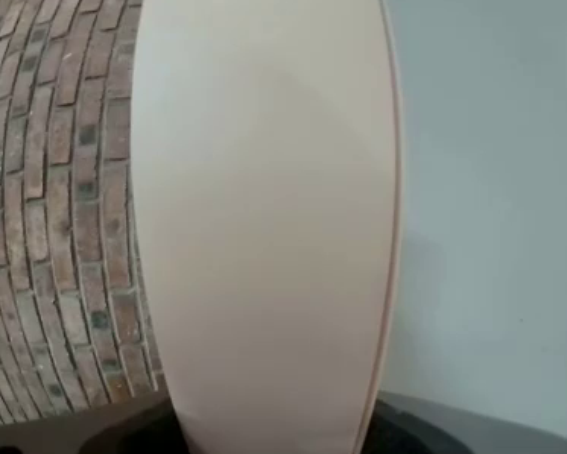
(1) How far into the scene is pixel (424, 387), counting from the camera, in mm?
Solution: 153 mm
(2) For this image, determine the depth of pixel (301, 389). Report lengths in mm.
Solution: 46 mm
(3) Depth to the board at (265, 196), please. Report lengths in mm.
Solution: 44 mm
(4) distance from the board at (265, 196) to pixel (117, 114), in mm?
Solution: 502 mm
